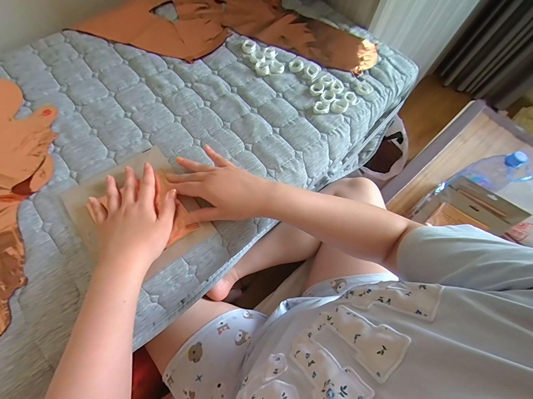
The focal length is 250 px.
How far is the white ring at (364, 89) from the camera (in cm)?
50.7
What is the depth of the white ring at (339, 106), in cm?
48.6
